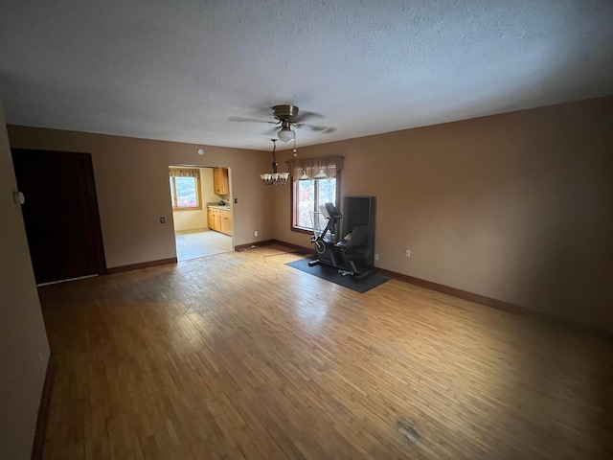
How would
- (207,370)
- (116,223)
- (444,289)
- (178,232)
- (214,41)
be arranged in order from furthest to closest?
(178,232) → (116,223) → (444,289) → (207,370) → (214,41)

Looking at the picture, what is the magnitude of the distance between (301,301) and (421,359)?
61.4 inches

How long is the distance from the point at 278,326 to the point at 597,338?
3311mm

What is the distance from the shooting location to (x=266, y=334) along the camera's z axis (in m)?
2.53

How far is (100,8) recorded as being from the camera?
1.13 meters

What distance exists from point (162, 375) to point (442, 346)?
2528mm

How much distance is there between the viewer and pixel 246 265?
4.69 meters

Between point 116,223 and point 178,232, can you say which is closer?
point 116,223

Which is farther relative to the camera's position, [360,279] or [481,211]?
[360,279]

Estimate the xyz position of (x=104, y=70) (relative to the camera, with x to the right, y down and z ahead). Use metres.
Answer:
(-1.46, -1.15, 1.75)

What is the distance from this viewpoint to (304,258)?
5.21m

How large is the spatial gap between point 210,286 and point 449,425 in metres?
3.27

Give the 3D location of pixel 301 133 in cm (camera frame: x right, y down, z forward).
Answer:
(-8, -155, 388)

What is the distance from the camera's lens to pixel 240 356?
2.22 meters

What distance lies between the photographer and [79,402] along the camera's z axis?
1732 mm

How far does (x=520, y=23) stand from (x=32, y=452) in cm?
350

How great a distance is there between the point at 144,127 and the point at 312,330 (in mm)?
3624

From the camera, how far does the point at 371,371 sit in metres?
2.04

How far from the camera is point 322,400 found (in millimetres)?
1761

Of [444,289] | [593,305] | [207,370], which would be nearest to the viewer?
[207,370]

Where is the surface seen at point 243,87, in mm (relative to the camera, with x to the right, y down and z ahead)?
(-534, -1210, 2057)

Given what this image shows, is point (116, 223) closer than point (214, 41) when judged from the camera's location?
No

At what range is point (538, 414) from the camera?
1.65 meters
